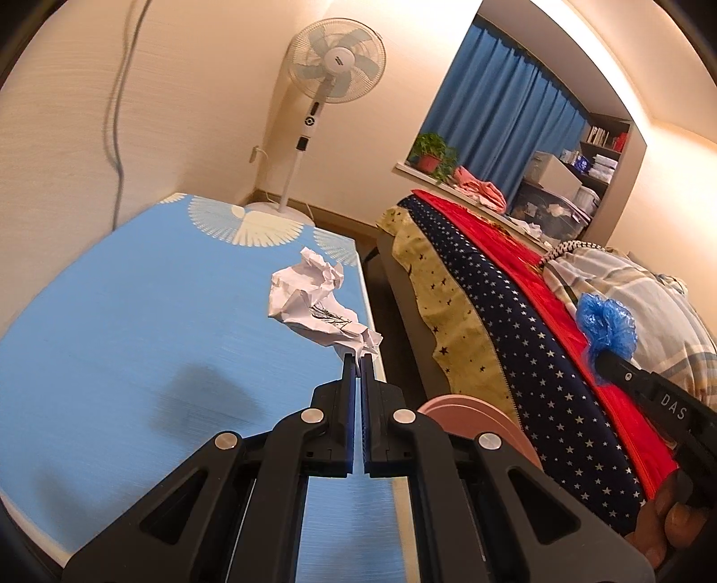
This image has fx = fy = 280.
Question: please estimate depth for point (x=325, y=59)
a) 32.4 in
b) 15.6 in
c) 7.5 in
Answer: a)

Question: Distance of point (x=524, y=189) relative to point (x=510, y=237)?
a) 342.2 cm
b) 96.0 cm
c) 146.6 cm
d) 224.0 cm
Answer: c)

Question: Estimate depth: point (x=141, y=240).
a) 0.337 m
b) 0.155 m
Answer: a)

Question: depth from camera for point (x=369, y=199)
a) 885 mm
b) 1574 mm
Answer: b)

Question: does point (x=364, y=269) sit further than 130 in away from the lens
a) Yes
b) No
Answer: b)

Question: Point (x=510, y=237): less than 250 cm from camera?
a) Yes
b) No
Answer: a)

